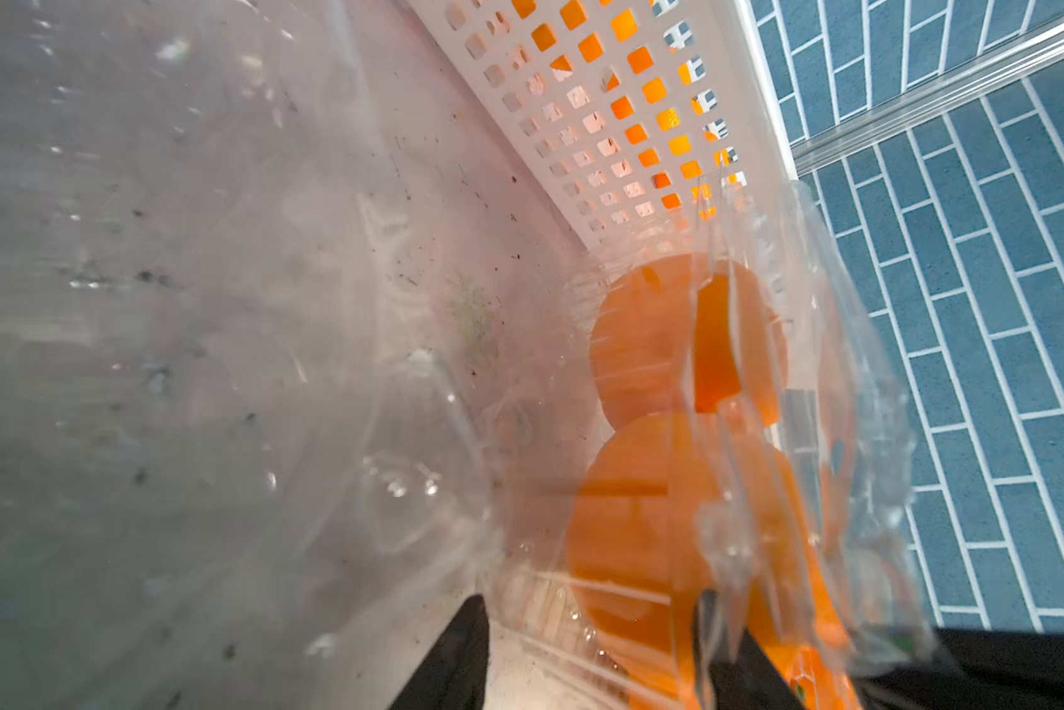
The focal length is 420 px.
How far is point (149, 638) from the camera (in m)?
0.07
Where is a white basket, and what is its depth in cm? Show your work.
Location: (608, 128)
Edges: (481, 102), (753, 26)
Size in pixels = √((753 − 481)² + (102 − 26)²) = 282 px
True size ≈ 11.2 cm
Distance = focal length × true size ÷ size in pixels = 420 × 11.2 ÷ 282 = 16.7 cm
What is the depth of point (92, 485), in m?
0.07
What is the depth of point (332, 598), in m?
0.10
